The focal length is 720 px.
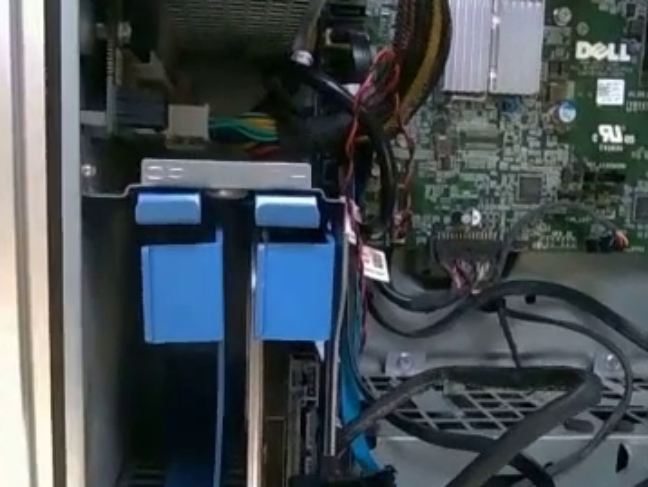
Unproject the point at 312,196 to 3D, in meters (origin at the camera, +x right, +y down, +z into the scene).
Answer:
(-0.003, -0.012, 0.190)

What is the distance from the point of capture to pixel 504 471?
0.833 feet

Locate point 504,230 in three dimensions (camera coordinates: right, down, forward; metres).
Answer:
(0.083, -0.005, 0.337)

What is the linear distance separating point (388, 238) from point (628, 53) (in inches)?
5.46

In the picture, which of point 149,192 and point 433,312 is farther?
point 433,312

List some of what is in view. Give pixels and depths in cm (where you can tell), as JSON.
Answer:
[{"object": "disk", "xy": [286, 419], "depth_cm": 19.7}, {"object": "thin blue cable", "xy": [348, 384]}]

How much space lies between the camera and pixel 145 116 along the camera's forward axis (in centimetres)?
19.6

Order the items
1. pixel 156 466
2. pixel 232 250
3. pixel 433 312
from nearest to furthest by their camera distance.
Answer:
pixel 232 250 → pixel 156 466 → pixel 433 312

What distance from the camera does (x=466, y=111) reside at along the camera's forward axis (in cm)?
33.0

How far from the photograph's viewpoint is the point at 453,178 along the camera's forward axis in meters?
0.332

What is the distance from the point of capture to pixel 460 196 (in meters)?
0.333

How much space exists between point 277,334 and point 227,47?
0.149m

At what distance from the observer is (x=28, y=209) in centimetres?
32.0

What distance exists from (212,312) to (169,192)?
0.033 m

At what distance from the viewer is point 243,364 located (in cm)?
21.0

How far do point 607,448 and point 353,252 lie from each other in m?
0.119

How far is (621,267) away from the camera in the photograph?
1.183 feet

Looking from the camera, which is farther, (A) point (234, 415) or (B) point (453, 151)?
(B) point (453, 151)
